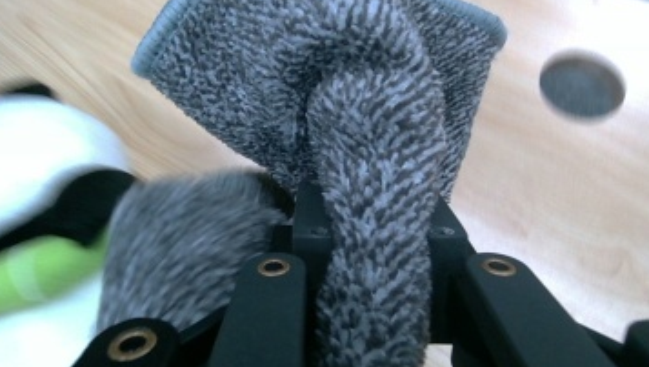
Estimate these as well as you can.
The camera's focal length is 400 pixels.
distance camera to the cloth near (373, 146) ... 81 millimeters
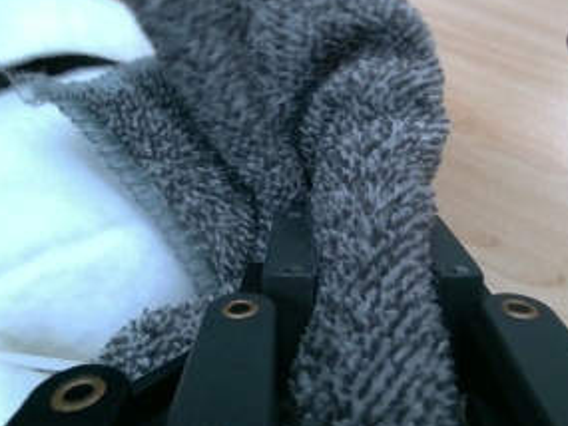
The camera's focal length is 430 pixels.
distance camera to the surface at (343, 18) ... 92 millimeters
